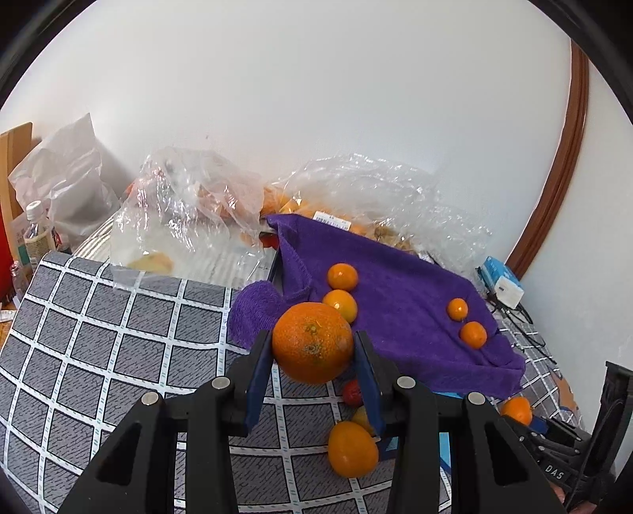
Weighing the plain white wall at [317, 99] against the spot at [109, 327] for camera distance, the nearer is the spot at [109, 327].
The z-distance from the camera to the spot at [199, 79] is 29.2 cm.
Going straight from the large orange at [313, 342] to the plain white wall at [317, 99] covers 41.3 cm.
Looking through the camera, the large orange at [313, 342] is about 10.2 cm away.
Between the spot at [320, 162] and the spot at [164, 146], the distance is 30.0 cm.
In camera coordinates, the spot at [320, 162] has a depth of 35.8 cm.
